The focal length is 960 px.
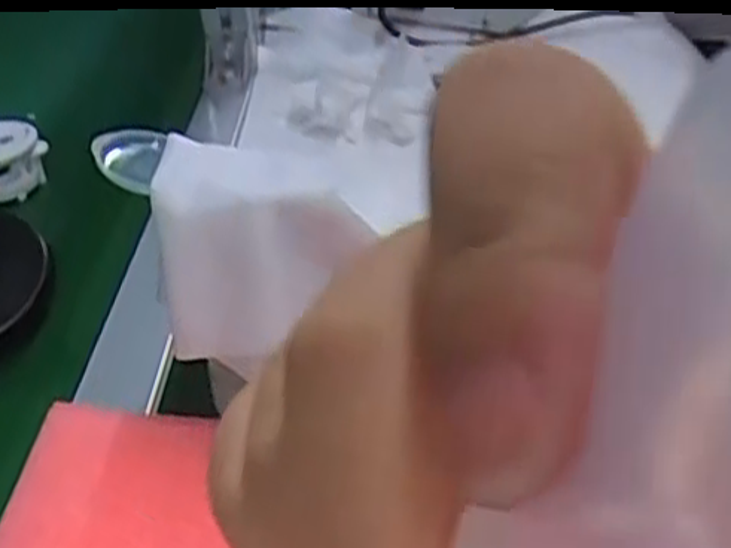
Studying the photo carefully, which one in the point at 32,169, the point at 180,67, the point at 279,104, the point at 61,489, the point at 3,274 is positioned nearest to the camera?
the point at 61,489

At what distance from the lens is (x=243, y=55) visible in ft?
2.589

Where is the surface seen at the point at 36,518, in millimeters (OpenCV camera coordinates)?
(-127, 94, 371)

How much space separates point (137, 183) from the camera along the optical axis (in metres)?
0.375

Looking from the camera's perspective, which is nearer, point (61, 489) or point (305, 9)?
point (61, 489)

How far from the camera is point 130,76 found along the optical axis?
0.839 meters

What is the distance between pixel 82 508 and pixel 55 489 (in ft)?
0.045

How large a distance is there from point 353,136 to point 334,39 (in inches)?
5.94

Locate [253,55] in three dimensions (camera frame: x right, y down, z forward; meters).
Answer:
(-0.091, -0.178, 0.786)

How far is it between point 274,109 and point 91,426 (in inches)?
14.40

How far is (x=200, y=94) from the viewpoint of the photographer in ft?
2.604

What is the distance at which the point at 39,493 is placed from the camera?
1.246 feet

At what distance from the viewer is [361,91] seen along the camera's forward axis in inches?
25.79

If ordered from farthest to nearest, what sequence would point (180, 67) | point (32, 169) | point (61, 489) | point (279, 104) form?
point (180, 67) > point (279, 104) > point (32, 169) > point (61, 489)

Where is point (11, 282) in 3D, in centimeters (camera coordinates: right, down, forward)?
(-18.3, 0.4, 49.8)

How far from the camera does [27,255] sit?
0.501 metres

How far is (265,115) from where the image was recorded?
72.7cm

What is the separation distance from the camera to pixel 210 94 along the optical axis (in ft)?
2.573

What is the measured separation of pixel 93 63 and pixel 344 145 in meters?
0.328

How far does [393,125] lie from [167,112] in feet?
0.889

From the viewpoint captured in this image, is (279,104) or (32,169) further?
(279,104)

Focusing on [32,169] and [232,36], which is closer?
[32,169]

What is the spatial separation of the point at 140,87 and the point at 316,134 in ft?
0.792
